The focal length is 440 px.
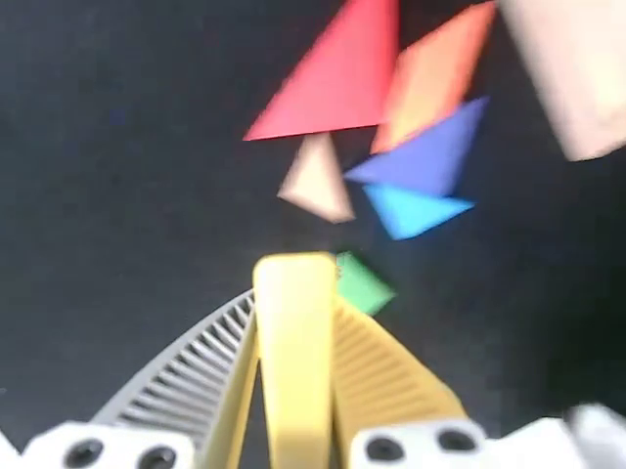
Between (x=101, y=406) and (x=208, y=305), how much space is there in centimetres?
11.3

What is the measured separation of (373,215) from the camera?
230mm

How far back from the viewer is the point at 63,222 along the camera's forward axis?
25.3 cm

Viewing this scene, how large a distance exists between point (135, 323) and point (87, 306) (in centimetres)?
3.1

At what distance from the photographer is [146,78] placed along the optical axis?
0.224 meters

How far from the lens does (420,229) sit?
229mm

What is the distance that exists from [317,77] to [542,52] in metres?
0.100

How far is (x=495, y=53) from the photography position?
20.1 cm

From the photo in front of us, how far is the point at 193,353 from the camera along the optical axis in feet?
0.322

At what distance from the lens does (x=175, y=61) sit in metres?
0.220

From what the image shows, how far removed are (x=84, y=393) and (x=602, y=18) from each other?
1.155 ft

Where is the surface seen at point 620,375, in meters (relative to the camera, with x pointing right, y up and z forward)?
(0.178, -0.082, 0.249)

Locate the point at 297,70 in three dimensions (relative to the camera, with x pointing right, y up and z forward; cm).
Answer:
(-0.2, 7.6, 21.3)

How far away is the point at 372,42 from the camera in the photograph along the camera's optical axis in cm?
20.4

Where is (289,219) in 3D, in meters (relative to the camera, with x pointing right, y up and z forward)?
(-0.007, 0.005, 0.237)

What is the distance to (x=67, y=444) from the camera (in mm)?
71

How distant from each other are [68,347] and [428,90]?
0.849 feet

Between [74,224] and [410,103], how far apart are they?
19.3cm

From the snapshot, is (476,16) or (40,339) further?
(40,339)
